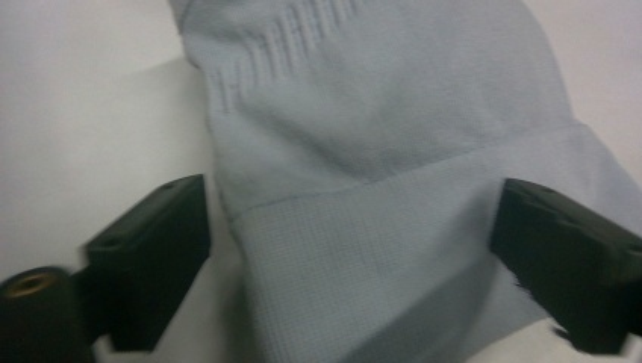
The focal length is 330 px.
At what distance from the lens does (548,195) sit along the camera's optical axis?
0.078 metres

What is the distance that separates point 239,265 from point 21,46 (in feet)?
0.491

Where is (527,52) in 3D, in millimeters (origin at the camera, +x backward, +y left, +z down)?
(-115, -73, -46)

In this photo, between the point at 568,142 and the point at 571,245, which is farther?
the point at 568,142

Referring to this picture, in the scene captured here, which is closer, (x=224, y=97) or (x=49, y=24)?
(x=224, y=97)

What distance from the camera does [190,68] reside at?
15.9 cm

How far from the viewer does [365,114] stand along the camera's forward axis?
95mm

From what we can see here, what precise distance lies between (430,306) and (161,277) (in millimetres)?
67

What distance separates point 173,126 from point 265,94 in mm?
67

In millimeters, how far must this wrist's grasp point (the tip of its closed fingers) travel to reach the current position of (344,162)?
21

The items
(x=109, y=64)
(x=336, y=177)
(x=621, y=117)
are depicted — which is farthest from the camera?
(x=621, y=117)

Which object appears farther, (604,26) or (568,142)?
(604,26)

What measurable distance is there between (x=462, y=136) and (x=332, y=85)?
4.3cm

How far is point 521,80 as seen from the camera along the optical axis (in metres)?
0.111

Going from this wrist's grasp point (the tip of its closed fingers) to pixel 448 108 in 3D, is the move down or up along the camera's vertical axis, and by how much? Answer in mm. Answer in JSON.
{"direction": "up", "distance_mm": 24}

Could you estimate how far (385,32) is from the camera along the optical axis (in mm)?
100

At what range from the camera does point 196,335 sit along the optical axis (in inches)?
4.17

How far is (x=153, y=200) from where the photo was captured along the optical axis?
0.252 ft

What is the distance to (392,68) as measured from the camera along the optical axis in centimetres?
9.8

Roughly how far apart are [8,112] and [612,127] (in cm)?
28.7

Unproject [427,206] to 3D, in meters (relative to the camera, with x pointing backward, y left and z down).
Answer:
(-0.093, -0.030, 0.007)

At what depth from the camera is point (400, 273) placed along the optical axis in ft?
0.282

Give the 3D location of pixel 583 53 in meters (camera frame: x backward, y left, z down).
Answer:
(-0.200, -0.161, -0.079)

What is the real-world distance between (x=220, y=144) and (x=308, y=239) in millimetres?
36

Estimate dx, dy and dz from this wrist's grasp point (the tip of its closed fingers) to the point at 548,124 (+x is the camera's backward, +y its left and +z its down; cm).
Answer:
(-0.2, -6.9, -2.2)

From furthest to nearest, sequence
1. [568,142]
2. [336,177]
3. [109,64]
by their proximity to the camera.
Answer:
[109,64]
[568,142]
[336,177]

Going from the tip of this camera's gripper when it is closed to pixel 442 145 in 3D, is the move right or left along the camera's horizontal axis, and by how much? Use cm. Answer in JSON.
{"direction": "right", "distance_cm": 2.7}
